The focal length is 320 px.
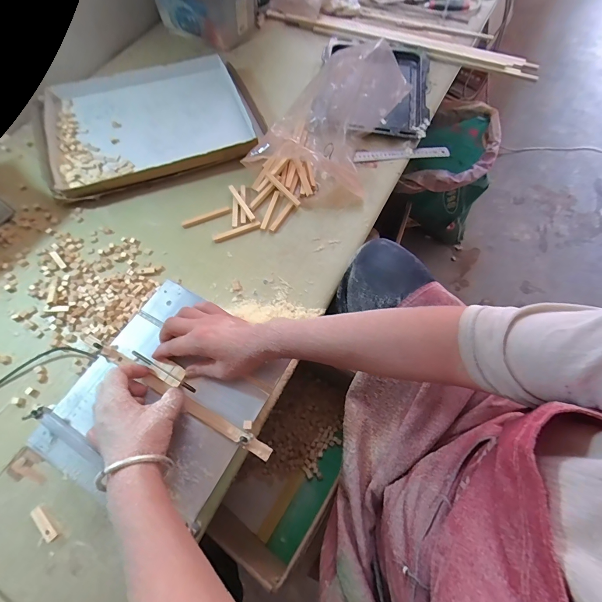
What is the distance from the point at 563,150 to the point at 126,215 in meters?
2.143

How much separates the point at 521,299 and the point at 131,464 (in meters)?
1.527

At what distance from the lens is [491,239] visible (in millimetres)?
1451

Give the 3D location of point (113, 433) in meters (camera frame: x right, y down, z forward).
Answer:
(-0.190, 0.134, 0.326)

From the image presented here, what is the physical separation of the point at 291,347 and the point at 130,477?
196 millimetres

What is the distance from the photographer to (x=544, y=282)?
1396 mm

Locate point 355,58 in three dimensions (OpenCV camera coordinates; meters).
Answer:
(0.109, -0.484, 0.644)

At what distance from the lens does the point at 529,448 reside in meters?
0.204

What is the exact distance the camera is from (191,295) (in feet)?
1.572

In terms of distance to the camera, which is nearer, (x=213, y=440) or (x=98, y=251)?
(x=213, y=440)

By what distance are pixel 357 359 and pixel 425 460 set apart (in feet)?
0.559

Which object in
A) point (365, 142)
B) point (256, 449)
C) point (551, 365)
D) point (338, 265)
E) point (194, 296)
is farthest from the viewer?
point (365, 142)

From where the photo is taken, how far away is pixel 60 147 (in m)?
0.667

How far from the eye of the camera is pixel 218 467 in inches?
15.08

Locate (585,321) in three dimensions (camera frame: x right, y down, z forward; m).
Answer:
(0.217, 0.016, 0.246)

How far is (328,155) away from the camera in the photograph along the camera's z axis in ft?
2.307

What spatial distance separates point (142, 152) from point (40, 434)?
570mm

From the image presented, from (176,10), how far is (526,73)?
955 millimetres

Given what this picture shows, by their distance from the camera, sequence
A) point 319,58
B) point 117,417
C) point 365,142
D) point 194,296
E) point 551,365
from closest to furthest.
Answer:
point 551,365
point 117,417
point 194,296
point 365,142
point 319,58

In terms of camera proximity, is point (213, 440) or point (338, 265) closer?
point (213, 440)

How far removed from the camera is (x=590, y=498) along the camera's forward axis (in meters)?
0.182

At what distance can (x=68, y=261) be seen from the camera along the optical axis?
0.592 meters

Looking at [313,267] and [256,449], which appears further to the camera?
[313,267]
